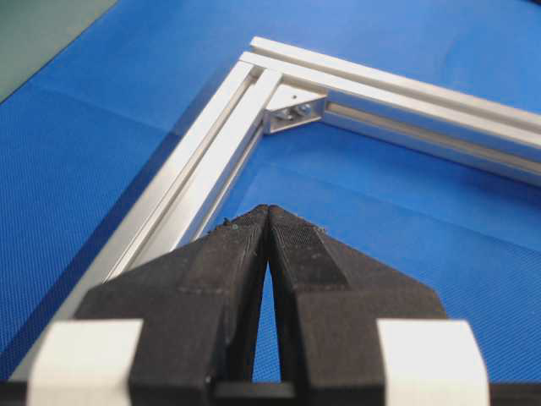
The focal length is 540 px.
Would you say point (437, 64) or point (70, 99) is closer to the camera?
point (70, 99)

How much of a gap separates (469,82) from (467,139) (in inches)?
3.48

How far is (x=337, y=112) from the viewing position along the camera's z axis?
0.340m

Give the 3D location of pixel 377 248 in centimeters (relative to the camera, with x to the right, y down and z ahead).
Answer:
(6.2, 2.6, 28.7)

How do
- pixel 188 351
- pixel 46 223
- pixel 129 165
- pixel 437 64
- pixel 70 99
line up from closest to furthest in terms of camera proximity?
pixel 188 351
pixel 46 223
pixel 129 165
pixel 70 99
pixel 437 64

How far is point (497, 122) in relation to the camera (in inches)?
12.70

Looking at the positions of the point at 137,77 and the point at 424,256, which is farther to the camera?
the point at 137,77

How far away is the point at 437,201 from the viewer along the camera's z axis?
1.025 feet

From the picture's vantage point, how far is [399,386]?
6.2 centimetres

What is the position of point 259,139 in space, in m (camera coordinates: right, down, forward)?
(-0.001, -0.037, 0.336)

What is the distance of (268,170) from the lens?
1.047 ft

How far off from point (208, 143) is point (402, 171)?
12.0cm

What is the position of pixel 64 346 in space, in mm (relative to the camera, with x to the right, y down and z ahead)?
(-24, 18, 67)

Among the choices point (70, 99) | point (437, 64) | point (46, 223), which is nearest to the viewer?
point (46, 223)

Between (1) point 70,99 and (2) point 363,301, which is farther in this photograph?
(1) point 70,99

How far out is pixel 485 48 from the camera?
1.389 feet

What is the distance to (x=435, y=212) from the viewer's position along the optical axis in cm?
30.7

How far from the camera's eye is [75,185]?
0.992ft

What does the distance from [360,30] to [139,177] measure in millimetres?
226

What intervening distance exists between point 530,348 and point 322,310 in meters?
0.225

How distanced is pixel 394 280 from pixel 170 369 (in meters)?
0.037

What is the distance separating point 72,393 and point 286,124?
28.6cm

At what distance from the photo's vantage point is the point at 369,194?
31.3cm
